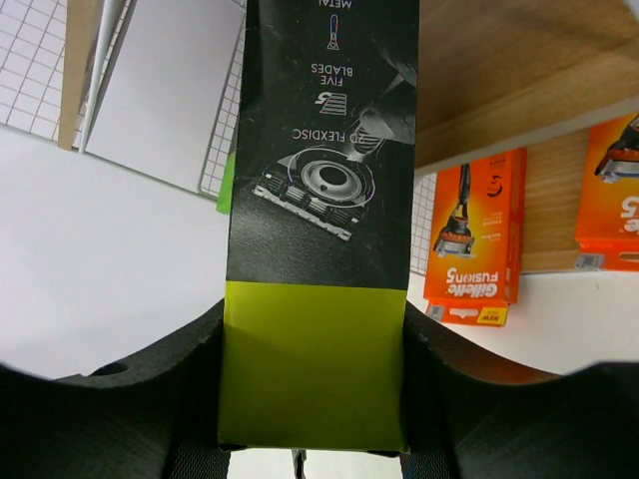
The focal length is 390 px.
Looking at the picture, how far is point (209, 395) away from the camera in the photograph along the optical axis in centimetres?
9.2

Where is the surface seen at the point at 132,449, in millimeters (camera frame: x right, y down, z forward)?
(-29, 32, 59)

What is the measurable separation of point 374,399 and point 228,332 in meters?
0.043

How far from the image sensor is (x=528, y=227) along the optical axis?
399mm

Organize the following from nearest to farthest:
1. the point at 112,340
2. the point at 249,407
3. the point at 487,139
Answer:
the point at 249,407 → the point at 487,139 → the point at 112,340

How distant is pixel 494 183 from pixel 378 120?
0.356 meters

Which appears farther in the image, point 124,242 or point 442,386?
point 124,242

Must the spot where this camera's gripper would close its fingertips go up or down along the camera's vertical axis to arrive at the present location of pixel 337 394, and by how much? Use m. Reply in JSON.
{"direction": "down", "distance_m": 0.020}

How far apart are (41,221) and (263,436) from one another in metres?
0.520

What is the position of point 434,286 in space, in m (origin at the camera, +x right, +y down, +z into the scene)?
(0.135, 0.053, 0.448)

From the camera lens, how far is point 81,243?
0.525m

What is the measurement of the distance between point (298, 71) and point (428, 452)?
10.3cm

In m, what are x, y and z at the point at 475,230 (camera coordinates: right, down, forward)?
(0.172, -0.011, 0.423)

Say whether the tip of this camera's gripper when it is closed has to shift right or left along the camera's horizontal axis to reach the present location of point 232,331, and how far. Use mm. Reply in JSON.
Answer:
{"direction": "left", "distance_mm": 21}

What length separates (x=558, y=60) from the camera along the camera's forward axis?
0.153 m

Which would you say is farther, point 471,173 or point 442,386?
point 471,173

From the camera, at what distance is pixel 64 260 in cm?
53.4

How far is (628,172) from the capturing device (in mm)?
317

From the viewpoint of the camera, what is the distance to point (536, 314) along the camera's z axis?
1.252 ft

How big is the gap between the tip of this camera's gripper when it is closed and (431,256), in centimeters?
34.5

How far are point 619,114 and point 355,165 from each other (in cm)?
10.0

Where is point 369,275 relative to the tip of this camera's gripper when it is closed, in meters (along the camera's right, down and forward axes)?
(0.016, -0.011, -0.043)

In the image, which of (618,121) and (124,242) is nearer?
(618,121)

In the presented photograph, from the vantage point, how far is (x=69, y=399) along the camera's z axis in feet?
0.146

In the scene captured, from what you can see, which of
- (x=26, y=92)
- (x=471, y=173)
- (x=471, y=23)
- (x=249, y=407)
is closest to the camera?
(x=249, y=407)

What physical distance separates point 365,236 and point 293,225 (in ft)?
0.066

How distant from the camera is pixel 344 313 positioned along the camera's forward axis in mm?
104
